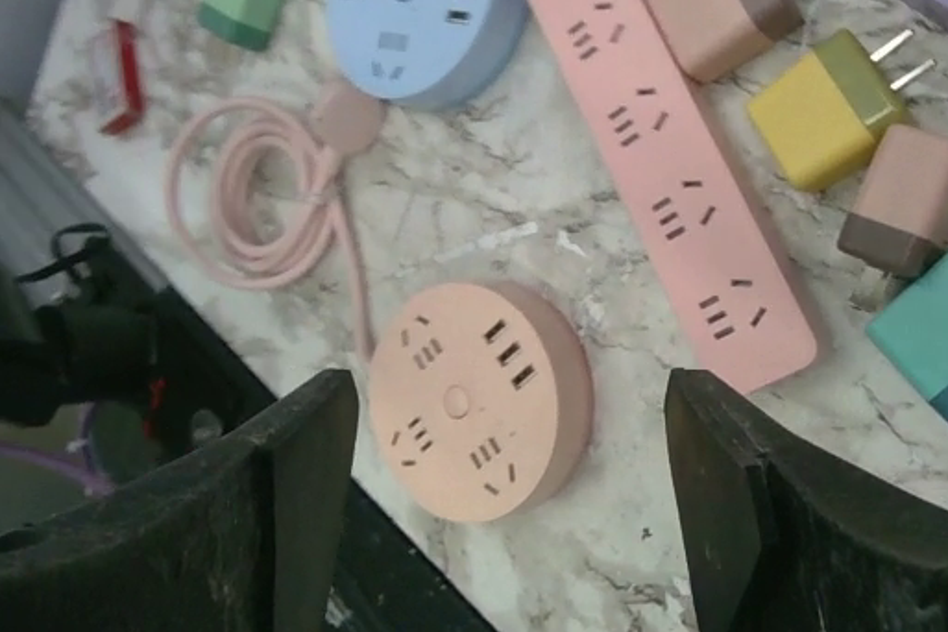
(1) Seen from behind a backlit sign showing this photo, does the plug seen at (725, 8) appear to the left or right of the blue round socket hub?
Solution: Left.
(2) To separate the pink power strip from the gripper, is it good advice to move the pink power strip toward the camera image's right?
Solution: Yes.
(3) After a horizontal mirror of the image, is the blue round socket hub found to the right or left of the plug?
Solution: Right.
(4) Suppose the pink power strip moved straight down the image without any sideways drift. Would it end up in the left half of the frame?
Solution: No.
(5) If y increases upward from the bottom of the image, is the y of the pink power strip minus the y of the blue round socket hub negative or positive?
Solution: Negative.
